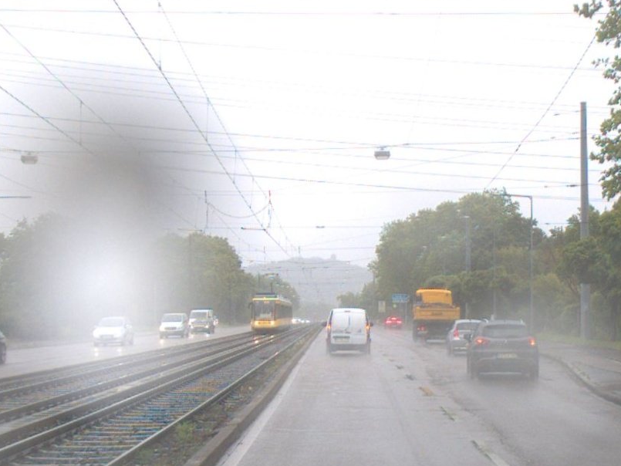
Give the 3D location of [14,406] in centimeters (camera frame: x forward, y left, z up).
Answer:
(2599, 610, -342)

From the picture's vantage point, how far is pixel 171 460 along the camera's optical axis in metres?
15.2

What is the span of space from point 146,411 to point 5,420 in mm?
2594

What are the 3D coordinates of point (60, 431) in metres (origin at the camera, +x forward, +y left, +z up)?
(19.49, 3.87, -2.95)

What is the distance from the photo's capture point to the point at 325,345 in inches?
1879

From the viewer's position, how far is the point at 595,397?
86.5 feet

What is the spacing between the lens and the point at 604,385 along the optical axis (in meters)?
28.8

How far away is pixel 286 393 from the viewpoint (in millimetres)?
27512

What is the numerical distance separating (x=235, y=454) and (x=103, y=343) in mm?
59818

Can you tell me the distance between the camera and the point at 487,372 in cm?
2990

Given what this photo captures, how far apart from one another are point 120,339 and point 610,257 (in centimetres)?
3640

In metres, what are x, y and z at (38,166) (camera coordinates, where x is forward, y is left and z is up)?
(53.41, 11.37, 2.63)

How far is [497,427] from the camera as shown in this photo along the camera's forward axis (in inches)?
757

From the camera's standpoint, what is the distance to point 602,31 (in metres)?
24.9

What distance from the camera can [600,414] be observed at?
71.2 ft
